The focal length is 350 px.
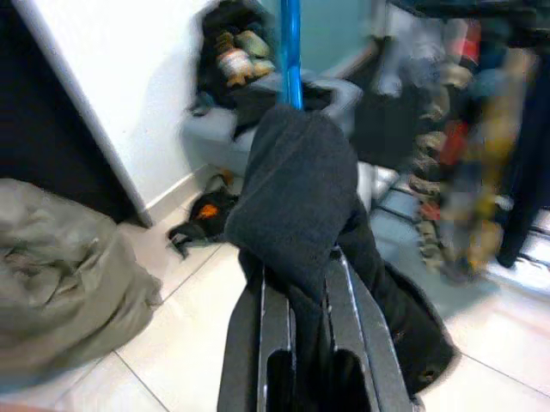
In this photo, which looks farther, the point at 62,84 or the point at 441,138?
the point at 62,84

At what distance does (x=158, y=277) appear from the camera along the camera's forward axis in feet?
3.770

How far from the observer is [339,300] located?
7.4 centimetres

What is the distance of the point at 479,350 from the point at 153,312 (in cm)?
89.5

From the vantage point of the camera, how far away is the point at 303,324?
7.4 centimetres

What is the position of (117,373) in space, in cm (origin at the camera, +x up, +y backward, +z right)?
(-46.1, -92.6, -45.0)

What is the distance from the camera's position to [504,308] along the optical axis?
0.922 meters

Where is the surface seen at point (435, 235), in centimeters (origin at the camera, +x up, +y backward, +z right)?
(-7.9, -84.1, 36.1)

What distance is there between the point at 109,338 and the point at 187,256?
1.153 feet

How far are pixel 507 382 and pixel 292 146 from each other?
963 mm

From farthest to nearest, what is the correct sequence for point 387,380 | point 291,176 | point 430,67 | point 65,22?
point 65,22, point 430,67, point 291,176, point 387,380

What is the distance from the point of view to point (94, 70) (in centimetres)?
103.1

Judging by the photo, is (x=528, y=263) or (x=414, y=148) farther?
(x=528, y=263)

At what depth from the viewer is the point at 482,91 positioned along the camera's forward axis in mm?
597

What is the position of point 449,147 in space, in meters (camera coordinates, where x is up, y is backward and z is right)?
(0.104, -0.656, 0.308)

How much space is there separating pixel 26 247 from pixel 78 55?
1.816ft

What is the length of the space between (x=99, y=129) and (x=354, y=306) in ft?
4.017

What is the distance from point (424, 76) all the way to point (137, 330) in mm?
978

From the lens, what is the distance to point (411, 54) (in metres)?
0.680

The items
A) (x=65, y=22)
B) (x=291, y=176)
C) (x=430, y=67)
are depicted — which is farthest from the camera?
(x=65, y=22)

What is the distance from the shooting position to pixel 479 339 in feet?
2.842

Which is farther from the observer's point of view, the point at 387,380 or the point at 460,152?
the point at 460,152

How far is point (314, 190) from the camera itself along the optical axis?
0.293 ft
